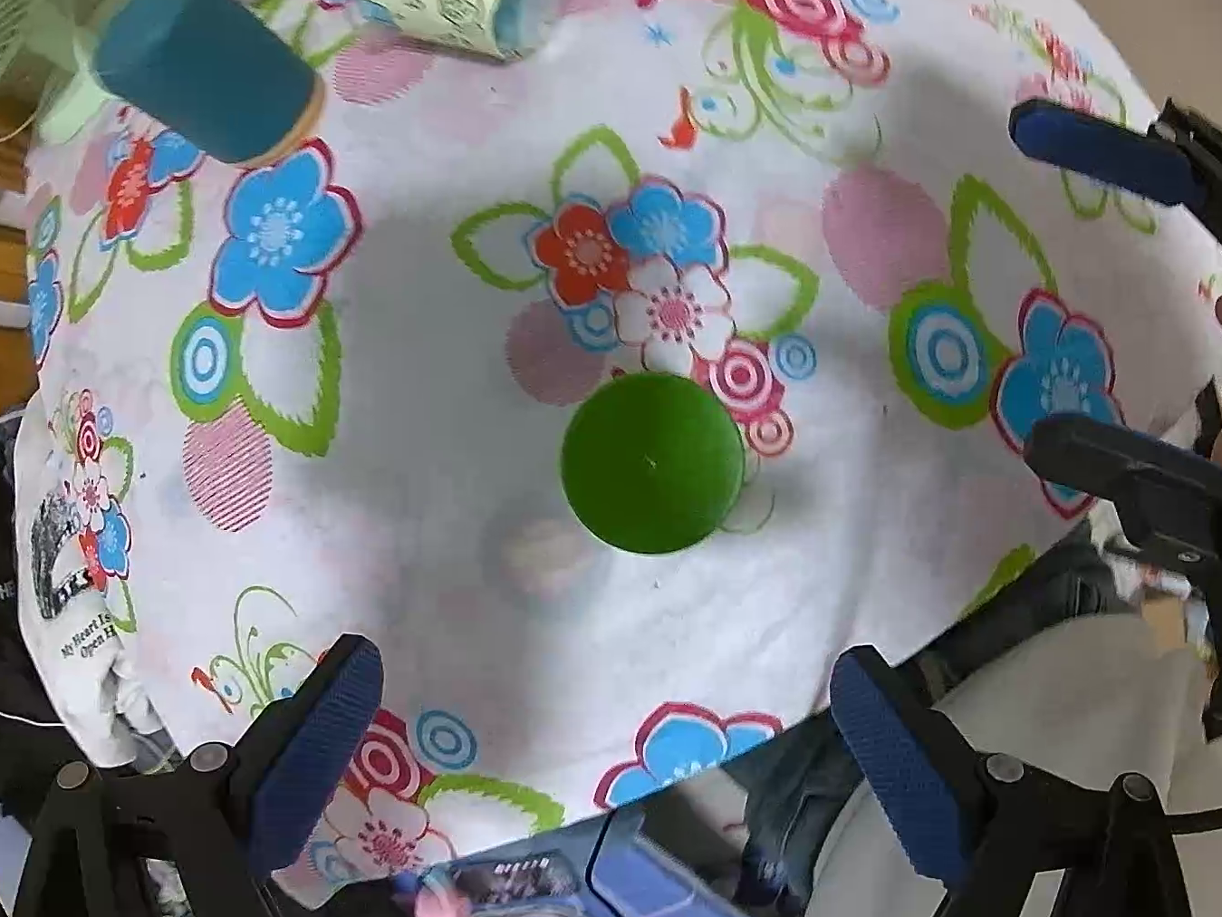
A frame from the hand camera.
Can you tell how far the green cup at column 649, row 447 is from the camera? 14.5 centimeters
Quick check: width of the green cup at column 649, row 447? 4.8 centimeters
